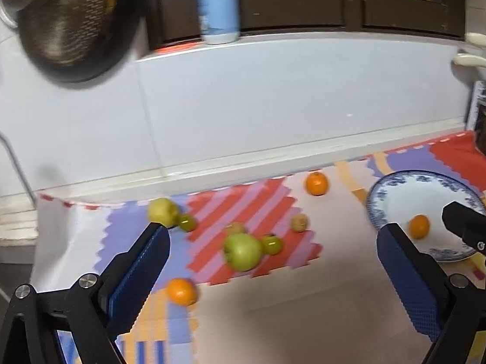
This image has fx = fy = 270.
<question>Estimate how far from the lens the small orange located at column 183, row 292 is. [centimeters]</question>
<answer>Looks like 25.8 cm.</answer>
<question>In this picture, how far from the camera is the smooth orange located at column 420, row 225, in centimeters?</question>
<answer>About 31.9 cm.</answer>
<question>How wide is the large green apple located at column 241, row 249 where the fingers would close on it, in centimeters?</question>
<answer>It's about 4.6 cm across.</answer>
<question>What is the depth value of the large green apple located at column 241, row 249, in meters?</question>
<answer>It's roughly 0.297 m from the lens.</answer>
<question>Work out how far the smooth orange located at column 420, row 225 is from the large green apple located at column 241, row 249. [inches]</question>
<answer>roughly 9.5 in</answer>
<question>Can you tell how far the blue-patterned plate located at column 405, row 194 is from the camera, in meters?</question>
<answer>0.416 m from the camera.</answer>
